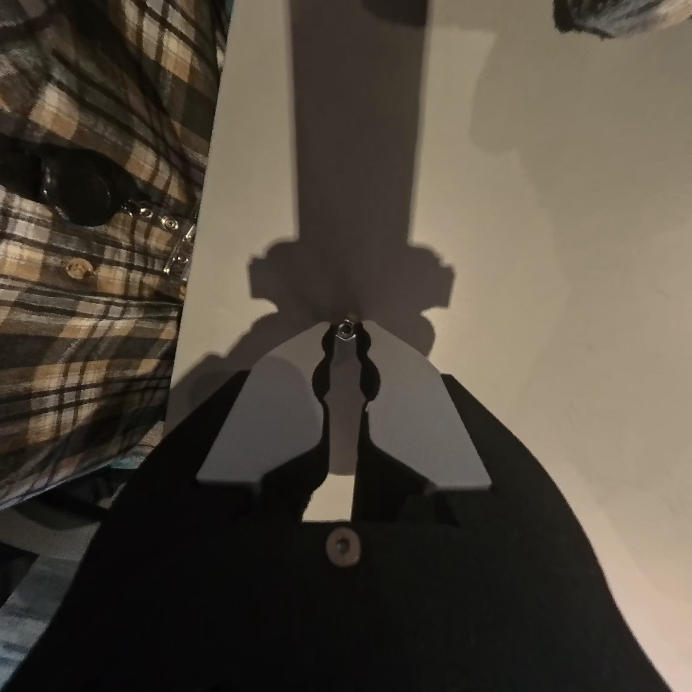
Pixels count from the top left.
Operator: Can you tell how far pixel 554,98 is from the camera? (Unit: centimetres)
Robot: 10.5 centimetres or so.
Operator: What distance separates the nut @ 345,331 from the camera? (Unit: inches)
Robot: Approximately 5.7 inches.
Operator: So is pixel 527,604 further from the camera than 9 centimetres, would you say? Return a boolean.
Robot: False
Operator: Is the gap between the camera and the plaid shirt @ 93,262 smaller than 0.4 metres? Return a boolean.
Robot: True
